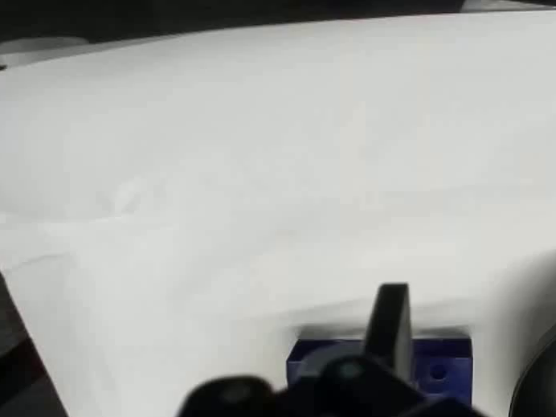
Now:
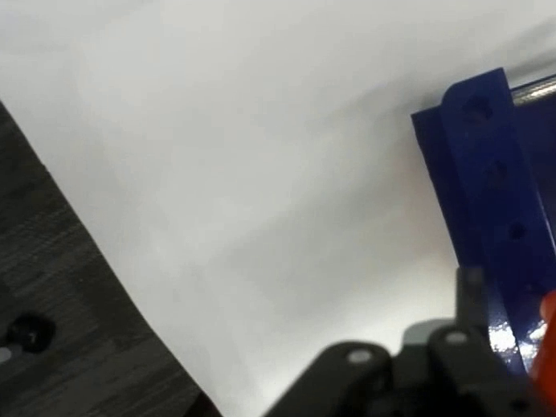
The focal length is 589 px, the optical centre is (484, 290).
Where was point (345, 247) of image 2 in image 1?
hidden
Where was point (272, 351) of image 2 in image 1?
out of view
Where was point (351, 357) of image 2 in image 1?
on the gripper
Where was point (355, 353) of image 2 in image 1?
on the gripper
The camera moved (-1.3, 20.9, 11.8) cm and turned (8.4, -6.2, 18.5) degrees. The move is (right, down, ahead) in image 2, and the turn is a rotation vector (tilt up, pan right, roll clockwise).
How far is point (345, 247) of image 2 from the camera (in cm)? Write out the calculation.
Match in image 1: hidden, so can't triangulate
Depth ≈ 26.7 cm
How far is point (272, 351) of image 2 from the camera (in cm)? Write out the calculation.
Match in image 1: out of view, so can't triangulate
Depth ≈ 27.1 cm
